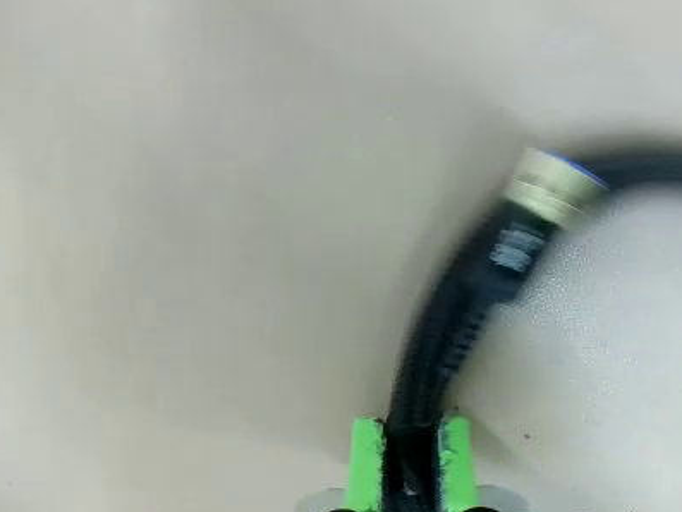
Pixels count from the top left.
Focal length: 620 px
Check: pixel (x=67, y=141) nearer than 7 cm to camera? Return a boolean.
false
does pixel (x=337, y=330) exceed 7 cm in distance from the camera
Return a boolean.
true
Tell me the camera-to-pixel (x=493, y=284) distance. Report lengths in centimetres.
That's 14.7 cm.
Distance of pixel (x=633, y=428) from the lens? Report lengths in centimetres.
That's 15.6 cm.
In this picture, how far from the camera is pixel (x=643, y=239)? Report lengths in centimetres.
That's 14.6 cm.
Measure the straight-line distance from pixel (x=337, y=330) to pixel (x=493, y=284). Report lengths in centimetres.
Estimated: 4.1 cm.
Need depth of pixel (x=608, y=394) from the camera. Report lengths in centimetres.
It's 15.5 cm away.
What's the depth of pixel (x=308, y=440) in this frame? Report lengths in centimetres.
16.5 cm.
